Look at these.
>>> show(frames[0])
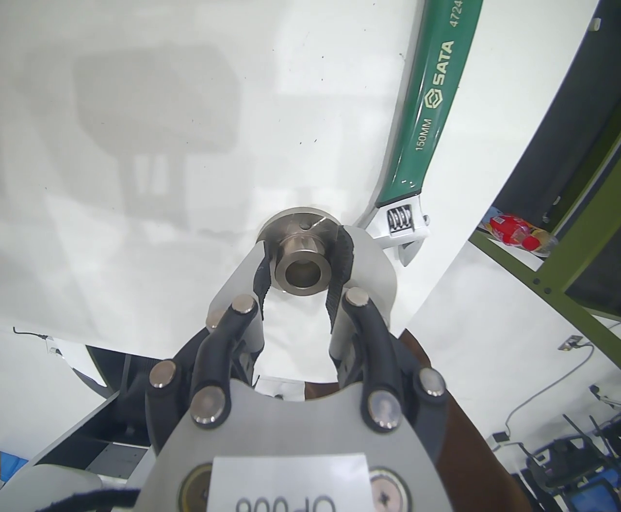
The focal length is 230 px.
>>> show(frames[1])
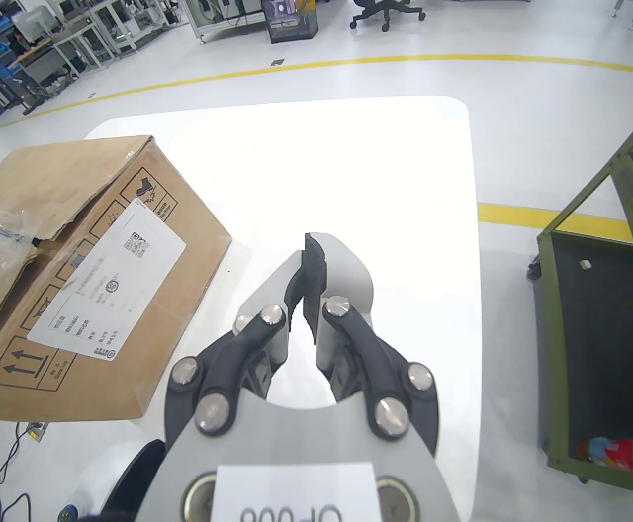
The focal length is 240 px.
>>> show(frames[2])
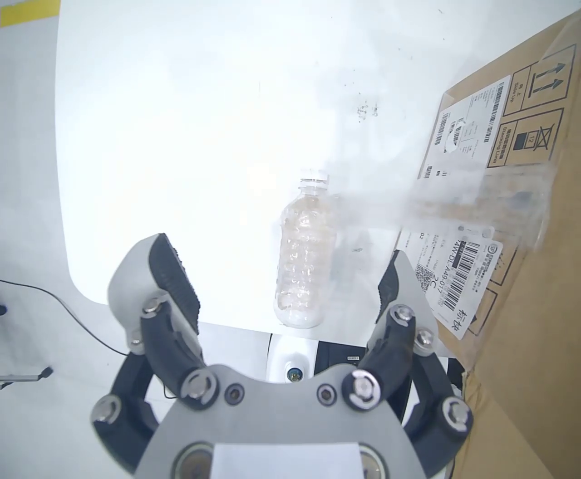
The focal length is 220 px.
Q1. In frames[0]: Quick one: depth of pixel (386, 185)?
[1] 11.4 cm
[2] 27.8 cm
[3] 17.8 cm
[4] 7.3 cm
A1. 1

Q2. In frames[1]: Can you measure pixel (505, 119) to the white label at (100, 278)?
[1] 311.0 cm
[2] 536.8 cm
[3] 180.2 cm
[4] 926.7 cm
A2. 3

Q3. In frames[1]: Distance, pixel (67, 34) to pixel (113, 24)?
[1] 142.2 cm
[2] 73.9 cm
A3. 2

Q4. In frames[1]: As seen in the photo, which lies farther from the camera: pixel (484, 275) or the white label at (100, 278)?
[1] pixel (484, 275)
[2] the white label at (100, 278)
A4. 1

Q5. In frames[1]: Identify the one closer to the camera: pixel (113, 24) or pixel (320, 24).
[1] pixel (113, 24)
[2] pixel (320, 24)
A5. 2

